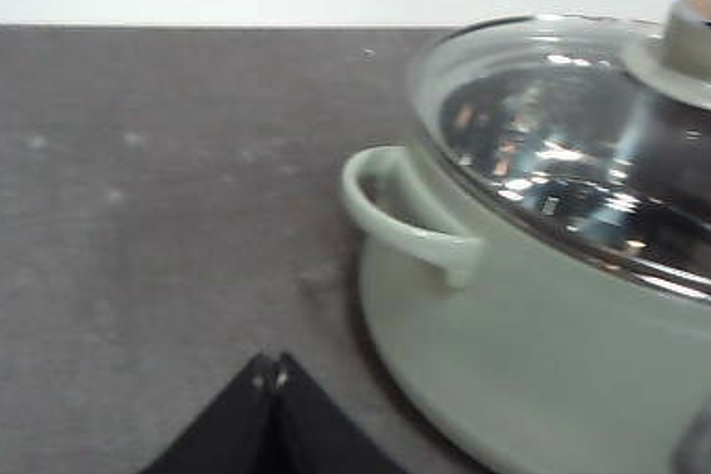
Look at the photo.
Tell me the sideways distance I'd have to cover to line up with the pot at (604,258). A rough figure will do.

4 in to the right

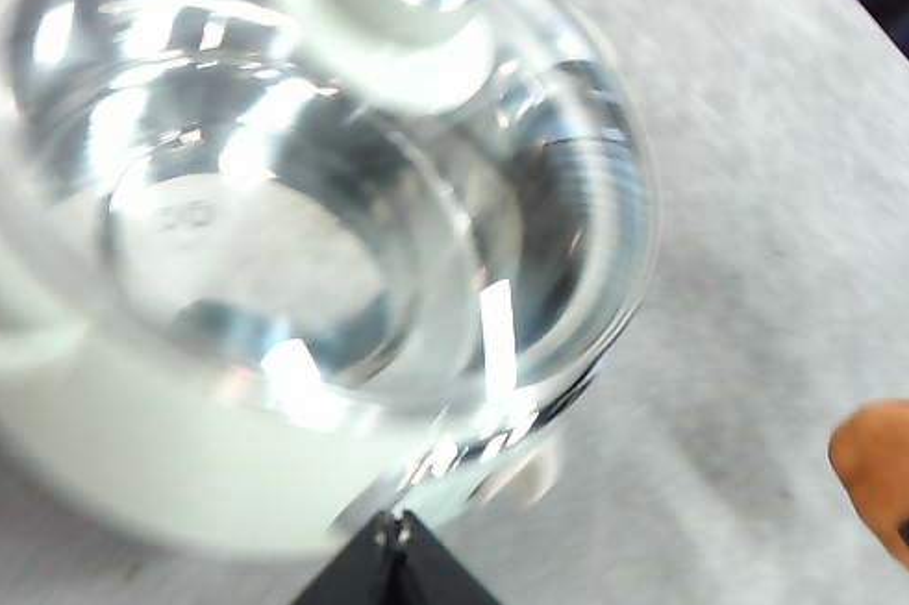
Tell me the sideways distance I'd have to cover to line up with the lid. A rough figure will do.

1 in to the left

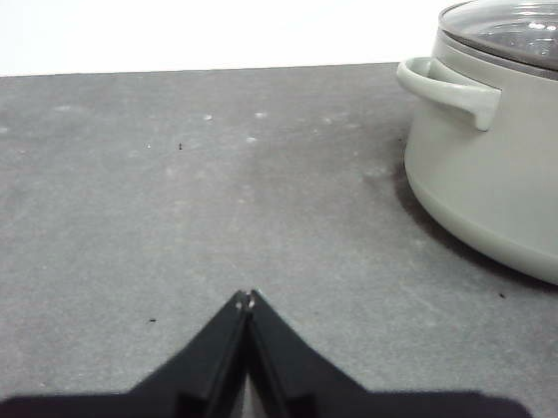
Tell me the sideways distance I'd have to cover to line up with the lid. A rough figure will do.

9 in to the right

